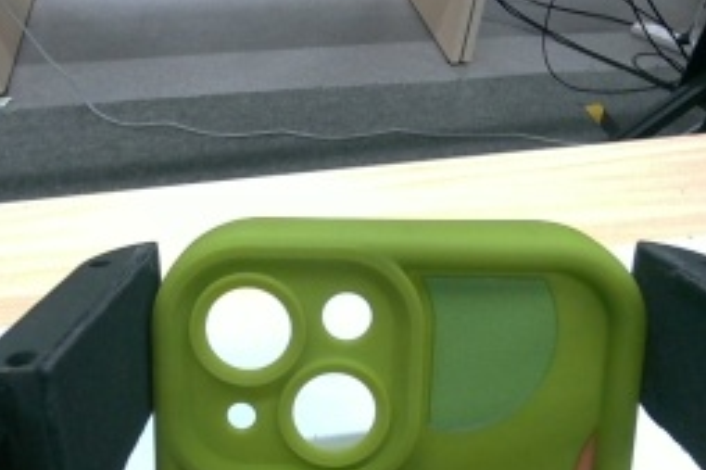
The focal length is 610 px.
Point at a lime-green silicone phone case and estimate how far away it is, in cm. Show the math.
Position in the image: (398, 360)
Edge pixels: (157, 393), (637, 393)
Size in pixels = 637 − 157 = 480 px
True size ≈ 7.1 cm
Distance from the camera = focal length × true size / size in pixels = 610 × 7.1 / 480 = 9.0 cm
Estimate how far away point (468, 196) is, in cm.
34.1
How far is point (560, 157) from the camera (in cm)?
37.1
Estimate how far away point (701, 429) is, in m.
0.08
